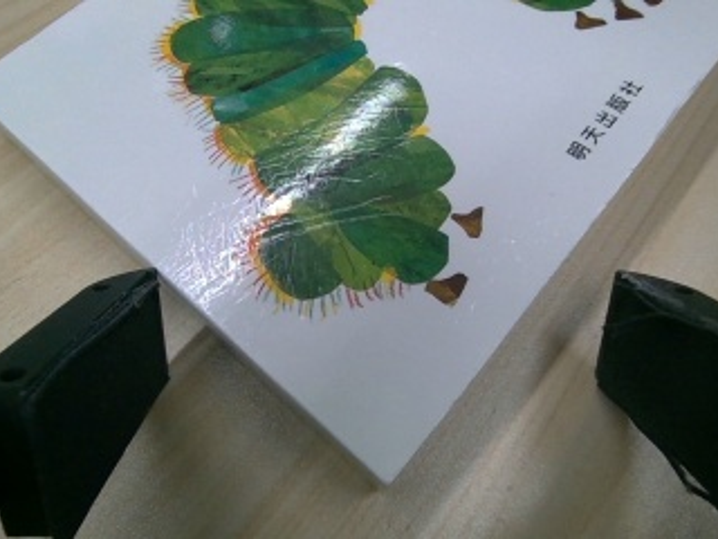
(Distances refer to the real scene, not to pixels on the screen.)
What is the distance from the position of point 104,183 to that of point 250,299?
0.129 ft

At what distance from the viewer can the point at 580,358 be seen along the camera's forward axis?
10.2 cm

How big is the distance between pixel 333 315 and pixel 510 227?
3.7cm

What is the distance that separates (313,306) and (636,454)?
0.223 ft

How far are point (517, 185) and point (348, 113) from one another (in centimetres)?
3.6

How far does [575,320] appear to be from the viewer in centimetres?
10.6

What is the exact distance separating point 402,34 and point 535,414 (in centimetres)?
8.5

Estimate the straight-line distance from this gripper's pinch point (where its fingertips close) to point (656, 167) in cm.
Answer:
7.9

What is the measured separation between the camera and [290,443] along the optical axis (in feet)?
0.304

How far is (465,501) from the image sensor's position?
89 mm

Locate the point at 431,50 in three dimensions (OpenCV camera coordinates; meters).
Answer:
(0.016, -0.048, 0.107)

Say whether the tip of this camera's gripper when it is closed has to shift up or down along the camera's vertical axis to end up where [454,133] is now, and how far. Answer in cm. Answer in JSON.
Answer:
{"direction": "up", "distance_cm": 3.5}

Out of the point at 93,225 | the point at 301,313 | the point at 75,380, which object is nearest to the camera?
the point at 75,380

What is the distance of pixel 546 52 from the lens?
0.352 feet

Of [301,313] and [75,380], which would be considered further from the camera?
[301,313]

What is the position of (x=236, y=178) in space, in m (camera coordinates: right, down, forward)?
(-0.024, -0.018, 0.093)

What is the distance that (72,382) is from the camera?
0.061 m

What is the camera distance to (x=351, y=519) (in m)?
0.087

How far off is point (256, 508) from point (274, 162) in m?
0.065

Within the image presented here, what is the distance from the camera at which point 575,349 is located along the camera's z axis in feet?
0.338

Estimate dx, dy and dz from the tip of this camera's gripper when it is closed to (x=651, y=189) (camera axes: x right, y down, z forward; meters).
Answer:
(0.067, -0.027, 0.009)

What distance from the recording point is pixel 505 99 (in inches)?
4.03

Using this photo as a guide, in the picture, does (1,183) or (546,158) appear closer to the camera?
(546,158)

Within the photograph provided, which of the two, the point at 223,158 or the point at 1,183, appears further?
the point at 1,183

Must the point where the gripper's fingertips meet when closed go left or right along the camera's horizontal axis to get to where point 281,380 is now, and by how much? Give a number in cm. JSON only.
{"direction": "left", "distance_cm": 1.8}

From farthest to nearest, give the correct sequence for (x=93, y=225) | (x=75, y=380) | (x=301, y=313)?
(x=93, y=225) > (x=301, y=313) > (x=75, y=380)

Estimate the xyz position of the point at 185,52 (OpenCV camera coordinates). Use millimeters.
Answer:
(-38, -48, 105)
